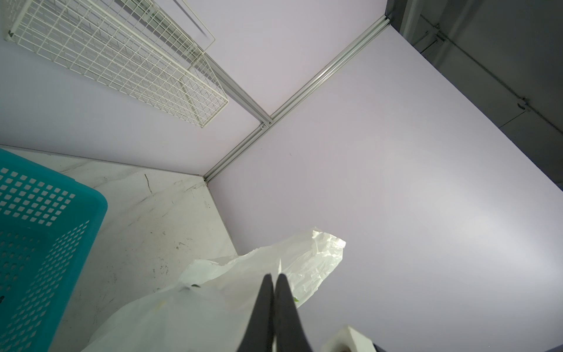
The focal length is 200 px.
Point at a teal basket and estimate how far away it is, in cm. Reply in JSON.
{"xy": [51, 210], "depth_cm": 35.6}
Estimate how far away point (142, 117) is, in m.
0.528
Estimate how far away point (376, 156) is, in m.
0.708
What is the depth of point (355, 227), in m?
0.708
